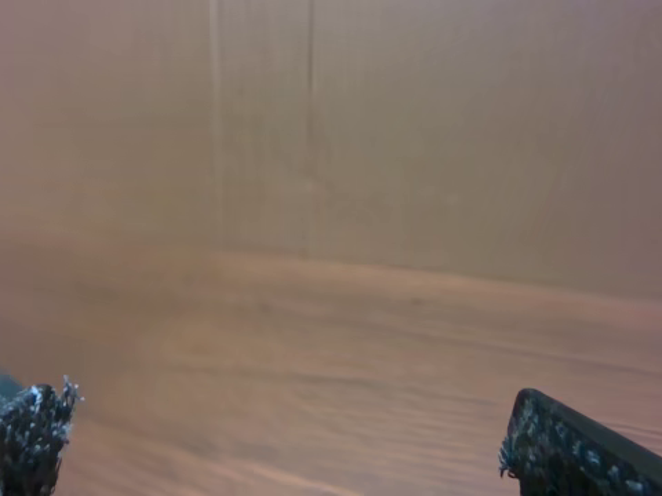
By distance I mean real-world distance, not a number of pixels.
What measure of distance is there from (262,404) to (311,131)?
374mm

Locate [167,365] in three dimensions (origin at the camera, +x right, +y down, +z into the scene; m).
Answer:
(-0.157, 0.113, 0.419)

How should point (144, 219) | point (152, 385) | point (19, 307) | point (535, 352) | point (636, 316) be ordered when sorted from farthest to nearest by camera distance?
point (144, 219)
point (636, 316)
point (19, 307)
point (535, 352)
point (152, 385)

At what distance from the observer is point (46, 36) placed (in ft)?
2.122

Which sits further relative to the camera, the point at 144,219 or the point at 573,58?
the point at 144,219

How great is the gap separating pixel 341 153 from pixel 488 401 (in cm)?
35.9

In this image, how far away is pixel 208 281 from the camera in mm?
585

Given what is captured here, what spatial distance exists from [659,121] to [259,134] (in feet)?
1.562

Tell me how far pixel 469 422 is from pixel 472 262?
290 millimetres

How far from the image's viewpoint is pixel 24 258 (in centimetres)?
63.2

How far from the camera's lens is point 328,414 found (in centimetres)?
37.2

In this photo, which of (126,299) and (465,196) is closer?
(126,299)

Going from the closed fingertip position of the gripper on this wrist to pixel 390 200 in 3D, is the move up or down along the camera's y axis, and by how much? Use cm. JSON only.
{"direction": "up", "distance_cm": 9.9}

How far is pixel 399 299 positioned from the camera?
559 mm

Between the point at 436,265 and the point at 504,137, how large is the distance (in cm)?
18.7

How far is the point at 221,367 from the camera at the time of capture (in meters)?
0.421

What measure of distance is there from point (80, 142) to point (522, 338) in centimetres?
69.5

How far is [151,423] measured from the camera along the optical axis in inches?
13.84

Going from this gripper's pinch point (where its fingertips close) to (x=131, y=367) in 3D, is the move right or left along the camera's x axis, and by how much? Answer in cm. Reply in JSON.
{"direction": "left", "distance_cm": 18.3}

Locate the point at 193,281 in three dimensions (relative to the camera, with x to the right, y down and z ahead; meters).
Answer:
(-0.183, 0.045, 0.584)

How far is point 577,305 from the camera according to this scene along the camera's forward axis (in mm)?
561

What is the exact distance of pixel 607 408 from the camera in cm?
39.5

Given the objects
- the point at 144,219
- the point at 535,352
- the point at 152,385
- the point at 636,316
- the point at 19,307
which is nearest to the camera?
the point at 152,385

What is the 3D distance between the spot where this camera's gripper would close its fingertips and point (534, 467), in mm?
49

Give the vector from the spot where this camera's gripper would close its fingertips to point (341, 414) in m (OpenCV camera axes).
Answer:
(0.016, 0.103, 0.278)

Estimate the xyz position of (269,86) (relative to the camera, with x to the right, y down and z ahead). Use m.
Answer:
(-0.084, -0.220, 0.602)

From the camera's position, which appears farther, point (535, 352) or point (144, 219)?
point (144, 219)
